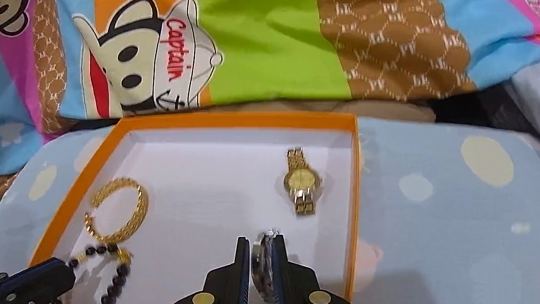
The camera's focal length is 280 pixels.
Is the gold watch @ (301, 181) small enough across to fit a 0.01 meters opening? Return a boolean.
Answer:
False
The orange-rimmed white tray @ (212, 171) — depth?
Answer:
21 centimeters
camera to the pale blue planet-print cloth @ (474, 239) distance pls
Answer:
13 centimeters
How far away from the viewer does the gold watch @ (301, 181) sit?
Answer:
17 centimeters
